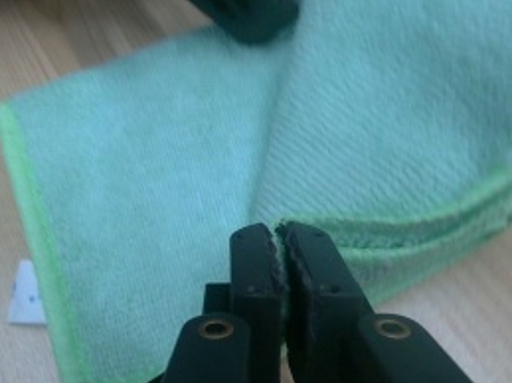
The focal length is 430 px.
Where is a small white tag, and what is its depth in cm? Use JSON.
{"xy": [24, 295], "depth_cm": 13.9}
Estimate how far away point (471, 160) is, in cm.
9.8
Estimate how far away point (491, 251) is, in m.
0.126
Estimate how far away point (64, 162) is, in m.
0.152
